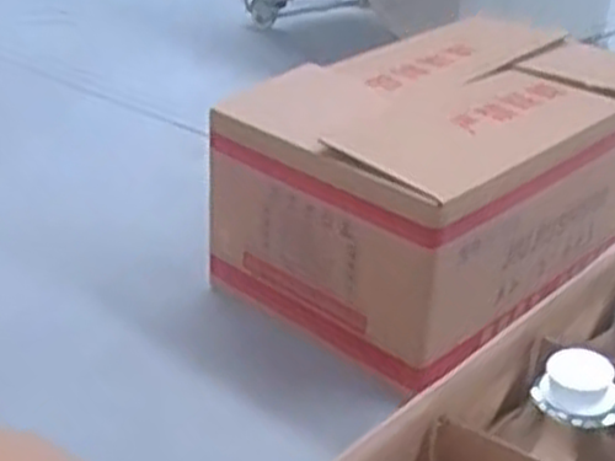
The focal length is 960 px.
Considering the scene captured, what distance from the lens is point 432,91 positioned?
4.970 ft

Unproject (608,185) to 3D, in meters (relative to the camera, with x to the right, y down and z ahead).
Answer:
(0.476, -0.072, 1.553)

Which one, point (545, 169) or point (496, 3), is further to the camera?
point (496, 3)

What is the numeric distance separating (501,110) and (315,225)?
34.8 centimetres

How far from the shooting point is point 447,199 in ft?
3.96

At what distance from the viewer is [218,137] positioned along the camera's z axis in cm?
141.8

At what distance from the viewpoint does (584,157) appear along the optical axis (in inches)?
57.52

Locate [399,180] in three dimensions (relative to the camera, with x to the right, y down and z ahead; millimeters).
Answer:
(119, -66, 1255)

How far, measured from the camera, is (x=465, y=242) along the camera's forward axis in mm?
1279

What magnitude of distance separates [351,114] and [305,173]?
0.20 metres

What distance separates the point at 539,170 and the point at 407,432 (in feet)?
2.79

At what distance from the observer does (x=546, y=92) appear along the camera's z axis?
152.2cm

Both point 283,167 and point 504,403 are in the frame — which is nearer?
point 504,403

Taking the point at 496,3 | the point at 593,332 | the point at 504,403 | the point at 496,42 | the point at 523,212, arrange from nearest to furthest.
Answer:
the point at 504,403
the point at 593,332
the point at 523,212
the point at 496,42
the point at 496,3

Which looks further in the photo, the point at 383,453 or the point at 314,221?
the point at 314,221

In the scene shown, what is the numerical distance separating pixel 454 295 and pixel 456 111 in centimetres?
29.2

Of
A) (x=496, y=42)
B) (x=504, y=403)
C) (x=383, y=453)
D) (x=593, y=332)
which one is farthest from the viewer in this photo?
(x=496, y=42)

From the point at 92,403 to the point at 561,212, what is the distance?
0.79 metres

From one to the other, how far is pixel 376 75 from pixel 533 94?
0.24 meters

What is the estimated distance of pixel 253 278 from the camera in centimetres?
150.2

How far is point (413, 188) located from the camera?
1.22 meters

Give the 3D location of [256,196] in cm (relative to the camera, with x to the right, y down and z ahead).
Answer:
(-7.5, -5.0, 139.7)

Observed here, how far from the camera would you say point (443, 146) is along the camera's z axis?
131.4 cm
